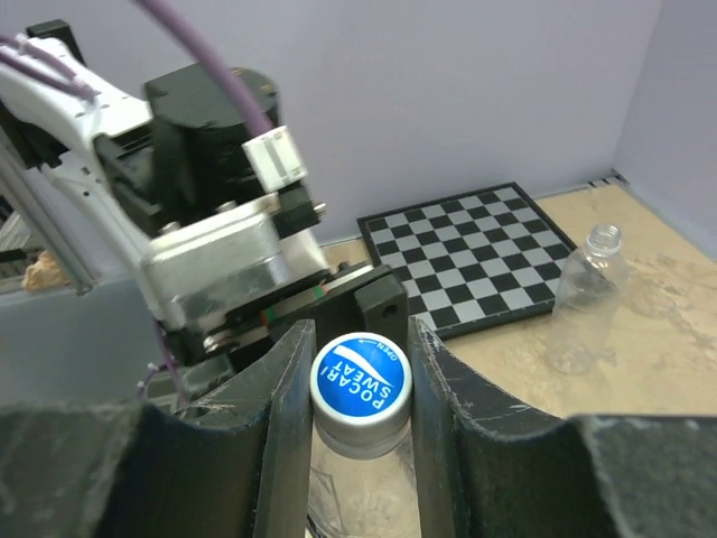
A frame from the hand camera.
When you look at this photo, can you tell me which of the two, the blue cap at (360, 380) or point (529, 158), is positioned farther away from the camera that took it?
point (529, 158)
